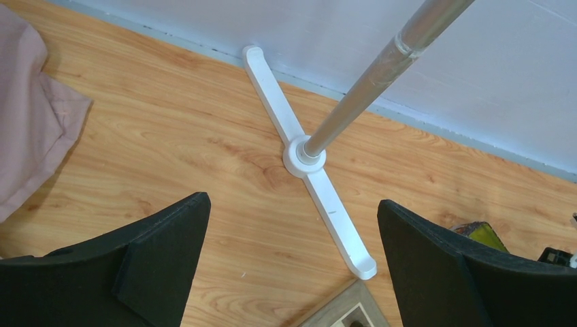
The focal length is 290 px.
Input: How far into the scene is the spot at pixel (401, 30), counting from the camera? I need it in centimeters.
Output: 19.6
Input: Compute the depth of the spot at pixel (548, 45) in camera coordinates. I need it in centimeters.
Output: 36.3
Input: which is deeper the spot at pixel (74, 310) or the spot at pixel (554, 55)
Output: spot at pixel (554, 55)
